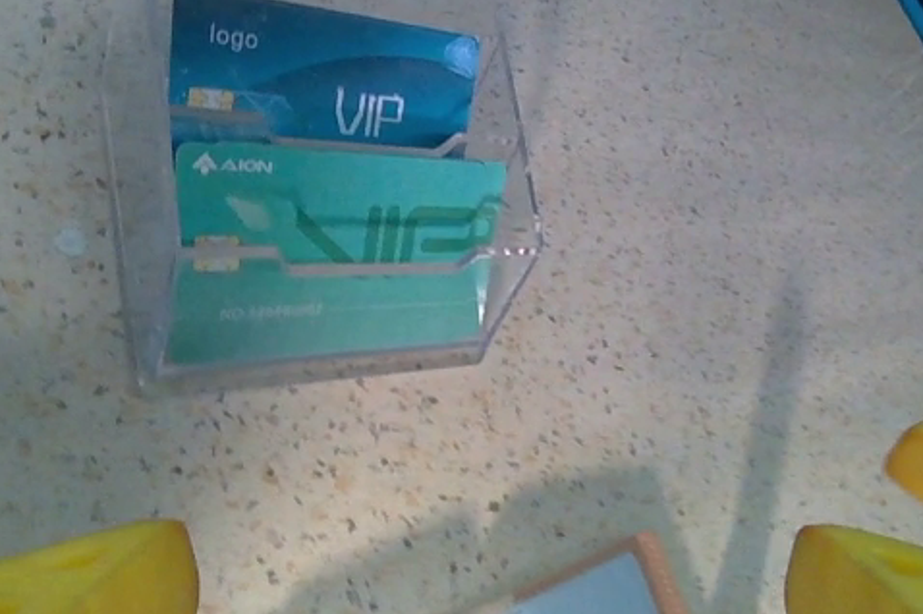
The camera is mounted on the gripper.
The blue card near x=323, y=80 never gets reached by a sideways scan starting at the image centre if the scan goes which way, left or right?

right

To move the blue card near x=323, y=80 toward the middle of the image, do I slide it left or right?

right

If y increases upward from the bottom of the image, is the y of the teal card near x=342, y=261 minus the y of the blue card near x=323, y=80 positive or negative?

negative

